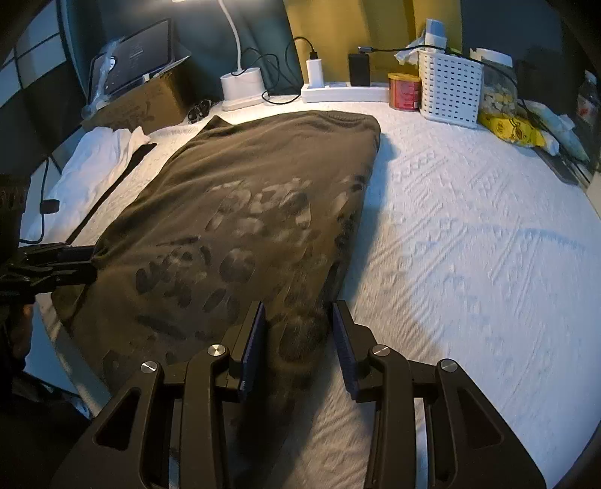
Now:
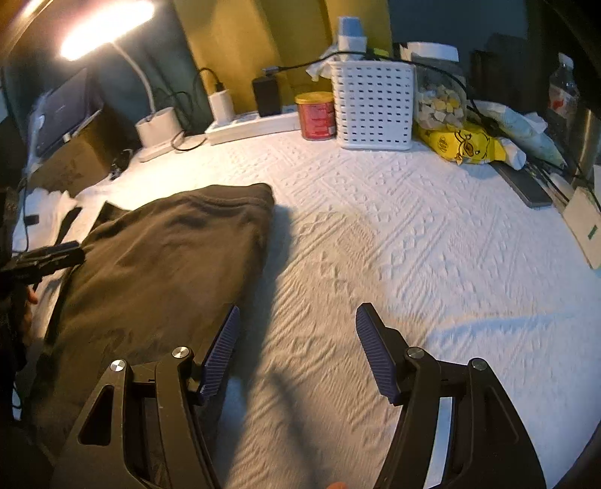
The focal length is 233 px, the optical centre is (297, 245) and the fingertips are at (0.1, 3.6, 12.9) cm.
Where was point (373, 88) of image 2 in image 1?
[454, 76]
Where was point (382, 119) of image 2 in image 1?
[458, 101]
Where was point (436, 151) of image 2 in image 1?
[494, 132]
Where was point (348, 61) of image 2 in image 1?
[437, 52]
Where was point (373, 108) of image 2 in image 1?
[453, 91]
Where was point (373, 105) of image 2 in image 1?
[453, 89]
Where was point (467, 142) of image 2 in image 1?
[517, 127]
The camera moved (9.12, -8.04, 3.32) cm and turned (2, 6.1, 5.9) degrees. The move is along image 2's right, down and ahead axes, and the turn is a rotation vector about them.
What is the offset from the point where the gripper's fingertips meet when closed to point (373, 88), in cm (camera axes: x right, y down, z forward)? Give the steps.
In image 1: (454, 76)
Lens distortion: too large to triangulate
Depth ≈ 20.1 cm
Right of the camera ≈ 8.3 cm
Down from the camera ≈ -17.0 cm
From the fingertips = (right, down, depth) − fingertips = (8.3, -17.0, 20.1) − (0.1, 3.6, 12.9) = (8.2, -20.6, 7.2) cm
Would the fingertips close on that exact spot? no
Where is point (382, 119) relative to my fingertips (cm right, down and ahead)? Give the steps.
In image 1: (458, 101)
Lens distortion: too large to triangulate
Depth ≈ 22.8 cm
Right of the camera ≈ 9.8 cm
Down from the camera ≈ -14.6 cm
From the fingertips = (right, down, depth) − fingertips = (9.8, -14.6, 22.8) − (0.1, 3.6, 12.9) = (9.7, -18.2, 9.9) cm
Would the fingertips close on that exact spot? no
